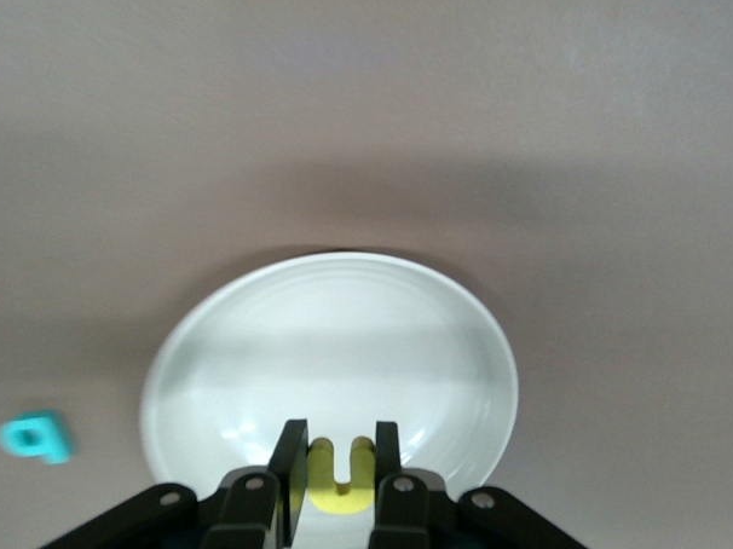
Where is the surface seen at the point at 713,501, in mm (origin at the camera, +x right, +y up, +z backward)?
(267, -175, -351)

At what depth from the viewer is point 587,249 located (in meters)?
0.261

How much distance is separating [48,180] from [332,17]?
14.7 cm

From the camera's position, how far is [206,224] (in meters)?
0.230

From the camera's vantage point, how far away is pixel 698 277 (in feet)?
0.911

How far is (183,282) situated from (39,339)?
0.080 metres

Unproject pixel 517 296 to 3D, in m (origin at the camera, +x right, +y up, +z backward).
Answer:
(0.086, -0.013, -0.266)

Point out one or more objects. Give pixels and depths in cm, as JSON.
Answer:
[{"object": "beige plate", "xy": [468, 351], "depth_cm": 26.3}]

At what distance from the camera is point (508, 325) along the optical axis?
27.2 cm

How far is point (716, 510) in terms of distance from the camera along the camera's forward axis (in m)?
0.354

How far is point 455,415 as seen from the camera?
11.01 inches

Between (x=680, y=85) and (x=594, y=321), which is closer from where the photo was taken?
(x=680, y=85)

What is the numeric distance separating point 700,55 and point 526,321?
16.2 cm

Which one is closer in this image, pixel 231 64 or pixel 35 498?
pixel 231 64

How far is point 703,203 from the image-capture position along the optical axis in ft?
0.855

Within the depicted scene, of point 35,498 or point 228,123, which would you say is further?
point 35,498

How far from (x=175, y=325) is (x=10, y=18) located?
14.8 centimetres

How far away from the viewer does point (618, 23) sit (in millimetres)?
221
